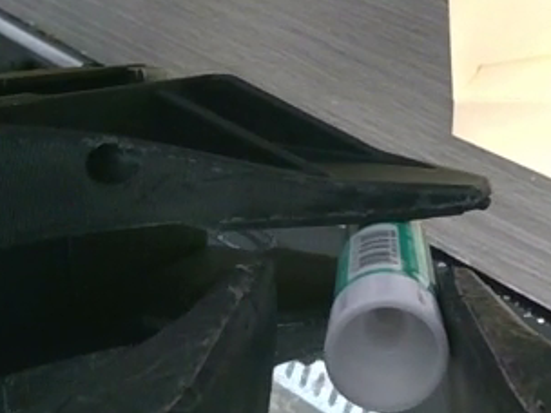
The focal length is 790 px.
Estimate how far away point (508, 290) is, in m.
0.402
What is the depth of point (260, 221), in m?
0.154
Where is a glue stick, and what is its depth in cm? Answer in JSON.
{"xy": [386, 341], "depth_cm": 12.3}
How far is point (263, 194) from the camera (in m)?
0.153
